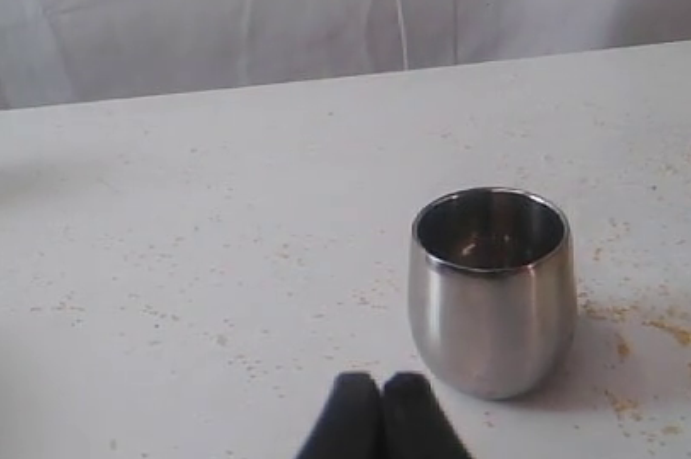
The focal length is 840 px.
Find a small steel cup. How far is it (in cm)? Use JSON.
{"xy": [491, 255], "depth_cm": 39.2}
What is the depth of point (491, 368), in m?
0.35
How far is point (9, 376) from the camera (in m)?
0.41
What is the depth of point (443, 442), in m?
0.09
